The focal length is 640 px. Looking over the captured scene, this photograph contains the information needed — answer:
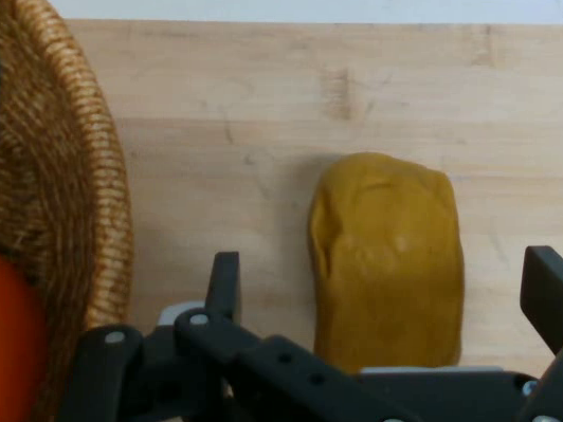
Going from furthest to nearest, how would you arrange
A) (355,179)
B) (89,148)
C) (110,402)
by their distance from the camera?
(355,179) → (89,148) → (110,402)

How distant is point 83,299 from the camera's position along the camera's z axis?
231 millimetres

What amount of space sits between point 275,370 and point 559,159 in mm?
206

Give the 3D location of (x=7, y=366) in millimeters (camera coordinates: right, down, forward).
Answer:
(-81, 46, 191)

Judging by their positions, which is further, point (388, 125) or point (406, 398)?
point (388, 125)

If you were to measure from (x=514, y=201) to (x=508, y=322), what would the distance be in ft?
0.162

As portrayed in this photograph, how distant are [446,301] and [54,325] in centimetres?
13.9

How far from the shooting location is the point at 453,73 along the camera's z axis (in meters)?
0.277

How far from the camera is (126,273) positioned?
0.184 metres

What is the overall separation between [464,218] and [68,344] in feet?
0.527

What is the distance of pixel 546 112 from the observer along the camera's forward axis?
0.275 meters

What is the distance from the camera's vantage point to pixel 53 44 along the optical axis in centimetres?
19.2

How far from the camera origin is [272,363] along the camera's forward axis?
0.113 meters

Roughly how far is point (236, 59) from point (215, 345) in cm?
17.3

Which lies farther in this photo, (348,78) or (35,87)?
(348,78)

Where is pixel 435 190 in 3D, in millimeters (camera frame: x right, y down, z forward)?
(54, -7, 225)

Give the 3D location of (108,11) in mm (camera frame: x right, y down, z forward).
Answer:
(-81, -94, 298)

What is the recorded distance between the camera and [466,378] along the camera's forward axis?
0.382 feet

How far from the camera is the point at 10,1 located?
0.647ft

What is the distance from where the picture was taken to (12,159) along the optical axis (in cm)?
25.8

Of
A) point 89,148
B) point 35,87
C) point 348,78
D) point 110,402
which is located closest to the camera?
point 110,402

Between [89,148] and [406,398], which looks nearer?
[406,398]

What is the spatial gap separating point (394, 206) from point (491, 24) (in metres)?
0.115
